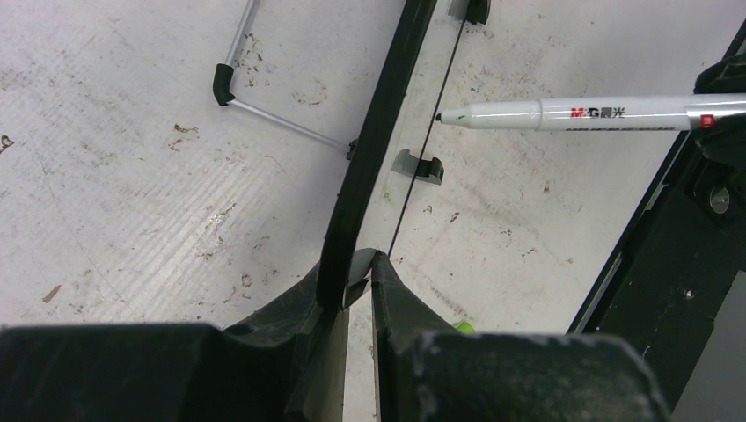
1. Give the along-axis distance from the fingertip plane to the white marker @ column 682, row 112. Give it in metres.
0.011 metres
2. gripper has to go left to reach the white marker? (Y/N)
N
